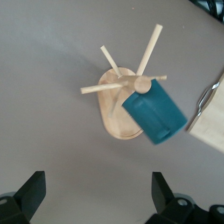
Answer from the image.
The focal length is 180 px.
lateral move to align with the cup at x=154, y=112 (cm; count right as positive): 8
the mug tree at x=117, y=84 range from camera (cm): 29
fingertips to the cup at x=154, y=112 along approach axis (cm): 13
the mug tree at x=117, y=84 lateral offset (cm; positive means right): 2
